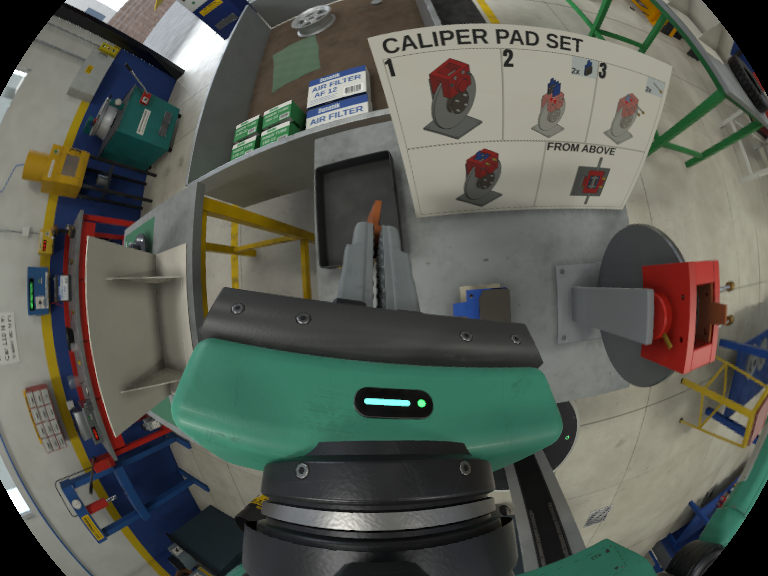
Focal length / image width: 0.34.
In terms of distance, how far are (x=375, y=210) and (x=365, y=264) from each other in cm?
6.8

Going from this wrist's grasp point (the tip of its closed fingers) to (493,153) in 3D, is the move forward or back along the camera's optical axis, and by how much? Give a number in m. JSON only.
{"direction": "forward", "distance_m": 0.144}

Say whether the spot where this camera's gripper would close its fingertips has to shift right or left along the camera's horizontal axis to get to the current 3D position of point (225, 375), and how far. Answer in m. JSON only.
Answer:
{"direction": "left", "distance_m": 0.032}

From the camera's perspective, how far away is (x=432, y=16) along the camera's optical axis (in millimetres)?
459

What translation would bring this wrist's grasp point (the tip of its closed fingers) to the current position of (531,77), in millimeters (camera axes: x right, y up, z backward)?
(179, 216, -35)

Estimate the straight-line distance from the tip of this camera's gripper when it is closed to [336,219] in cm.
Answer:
33.9

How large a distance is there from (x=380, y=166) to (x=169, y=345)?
71.6 cm

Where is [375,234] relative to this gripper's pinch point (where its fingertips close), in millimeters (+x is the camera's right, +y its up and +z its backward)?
(1, 0, 10)

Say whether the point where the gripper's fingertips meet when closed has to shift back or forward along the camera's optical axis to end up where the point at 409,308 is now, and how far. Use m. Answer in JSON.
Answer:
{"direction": "back", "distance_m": 0.059}

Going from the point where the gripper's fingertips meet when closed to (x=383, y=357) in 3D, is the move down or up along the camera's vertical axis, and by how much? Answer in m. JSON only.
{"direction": "down", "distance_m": 0.050}

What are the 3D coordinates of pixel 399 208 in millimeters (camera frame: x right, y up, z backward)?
(27, 140, -442)

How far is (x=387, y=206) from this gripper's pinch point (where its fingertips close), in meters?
0.310

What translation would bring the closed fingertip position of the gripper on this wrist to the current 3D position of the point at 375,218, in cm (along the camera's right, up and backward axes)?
(0.0, 1.6, -1.2)

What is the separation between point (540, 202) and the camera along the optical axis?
368 mm

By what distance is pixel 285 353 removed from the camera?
0.203ft

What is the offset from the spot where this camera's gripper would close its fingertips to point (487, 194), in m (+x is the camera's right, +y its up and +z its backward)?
(0.171, 0.118, -0.211)

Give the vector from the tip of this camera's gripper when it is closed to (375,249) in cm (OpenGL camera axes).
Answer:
(0.1, -0.9, 0.9)

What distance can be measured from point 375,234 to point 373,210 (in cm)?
3.7

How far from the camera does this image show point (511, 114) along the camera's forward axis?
24.8 cm

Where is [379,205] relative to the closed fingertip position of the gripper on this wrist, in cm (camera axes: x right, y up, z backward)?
(0.3, 2.5, -1.1)
